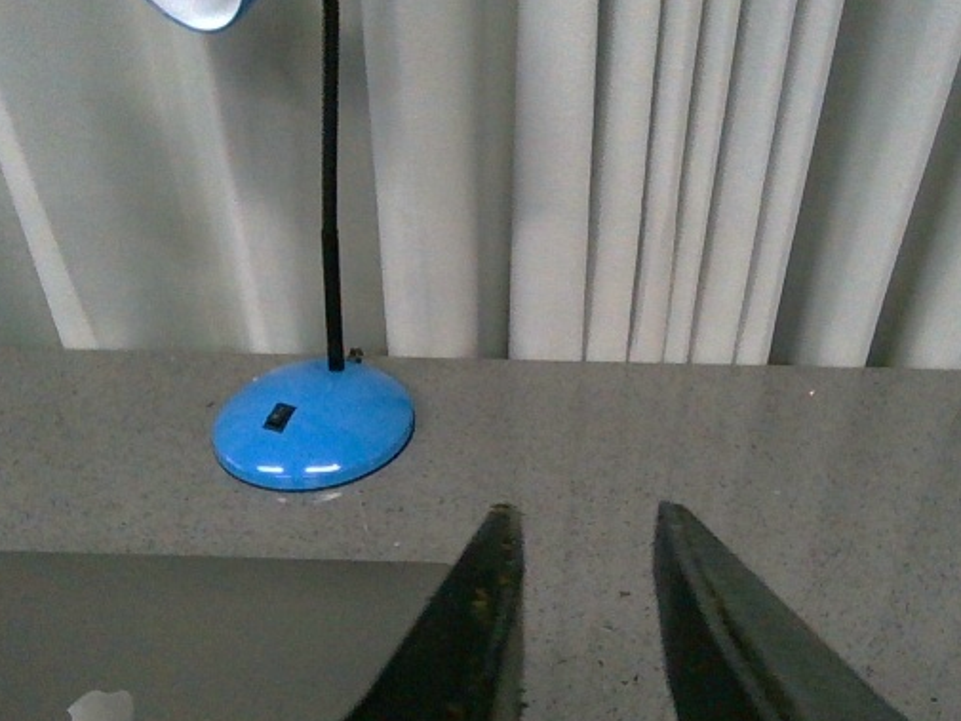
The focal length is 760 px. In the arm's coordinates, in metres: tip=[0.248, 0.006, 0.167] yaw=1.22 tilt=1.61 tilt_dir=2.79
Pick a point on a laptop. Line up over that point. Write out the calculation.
Laptop: at (65, 678)
Where the gripper would land: below the image
Gap right in the image ~ -0.223 m
Gap up in the image ~ 0.163 m
Image right, in the arm's axes = (cos(yaw), sin(yaw)) = (cos(1.22), sin(1.22)) = (0.344, 0.939)
Image up, in the arm's axes = (-sin(yaw), cos(yaw)) = (-0.939, 0.344)
Move = gap right * image right + gap up * image up = -0.223 * (0.344, 0.939) + 0.163 * (-0.939, 0.344) = (-0.230, -0.153) m
Target = tip + move = (0.248, 0.006) + (-0.230, -0.153) = (0.018, -0.147) m
Length of the move = sqrt((-0.230)**2 + (-0.153)**2) = 0.276 m
Lined up before moving (within 0.02 m)? 0.276 >= 0.02, so no
